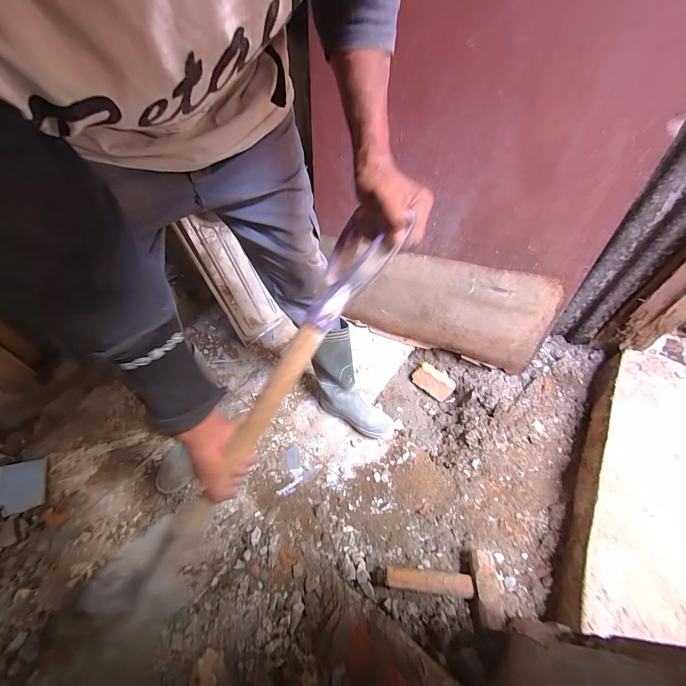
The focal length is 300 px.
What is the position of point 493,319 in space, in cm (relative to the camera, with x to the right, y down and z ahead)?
(46.6, -7.2, 93.8)

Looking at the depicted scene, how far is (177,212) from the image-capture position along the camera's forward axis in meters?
0.463

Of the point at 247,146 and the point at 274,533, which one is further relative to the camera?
the point at 274,533

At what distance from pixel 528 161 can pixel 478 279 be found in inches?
11.87

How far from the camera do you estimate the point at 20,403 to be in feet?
2.738

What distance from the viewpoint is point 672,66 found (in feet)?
1.692

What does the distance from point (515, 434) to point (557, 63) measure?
860 millimetres

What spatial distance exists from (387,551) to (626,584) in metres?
0.453

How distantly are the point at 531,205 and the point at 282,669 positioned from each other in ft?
3.668

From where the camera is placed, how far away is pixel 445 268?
36.11 inches

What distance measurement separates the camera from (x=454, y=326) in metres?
1.004

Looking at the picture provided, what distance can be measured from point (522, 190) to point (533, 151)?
3.16 inches

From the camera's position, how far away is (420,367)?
1135mm

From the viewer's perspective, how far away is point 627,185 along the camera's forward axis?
0.645 m

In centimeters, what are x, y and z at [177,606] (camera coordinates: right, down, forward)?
(-35.9, 57.0, 65.5)

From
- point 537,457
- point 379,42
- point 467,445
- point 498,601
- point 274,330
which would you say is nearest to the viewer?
point 379,42

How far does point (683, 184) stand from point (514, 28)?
52.8cm

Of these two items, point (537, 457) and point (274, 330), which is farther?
point (274, 330)

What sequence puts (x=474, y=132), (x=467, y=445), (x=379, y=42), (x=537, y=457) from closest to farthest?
(x=379, y=42) < (x=474, y=132) < (x=537, y=457) < (x=467, y=445)

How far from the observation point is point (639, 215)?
0.763m

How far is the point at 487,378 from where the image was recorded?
1049 millimetres

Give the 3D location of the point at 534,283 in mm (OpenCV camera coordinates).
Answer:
(527, -163, 831)

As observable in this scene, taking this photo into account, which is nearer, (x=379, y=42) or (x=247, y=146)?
(x=379, y=42)
